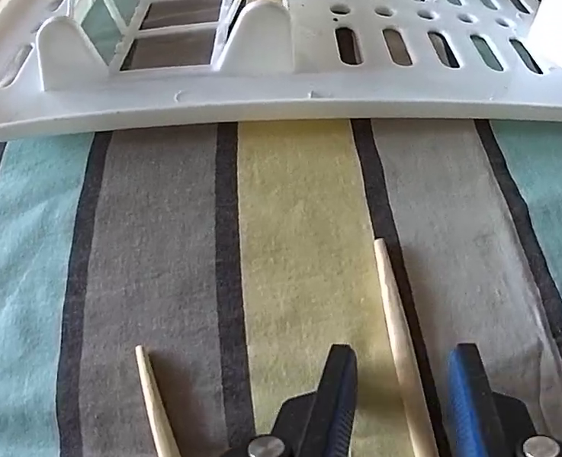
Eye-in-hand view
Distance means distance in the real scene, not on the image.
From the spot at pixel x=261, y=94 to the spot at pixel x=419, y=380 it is 4.4 inches.
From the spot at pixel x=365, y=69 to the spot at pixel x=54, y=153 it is 5.1 inches.
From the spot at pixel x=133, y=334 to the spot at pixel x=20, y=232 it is 2.4 inches.
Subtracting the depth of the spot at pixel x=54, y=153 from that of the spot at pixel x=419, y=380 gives -1.9 inches.
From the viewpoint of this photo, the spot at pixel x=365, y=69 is 7.3 inches away.
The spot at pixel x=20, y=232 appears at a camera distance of 5.9 inches.
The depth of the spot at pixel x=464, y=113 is 6.6 inches.
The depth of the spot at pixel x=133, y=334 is 5.2 inches.
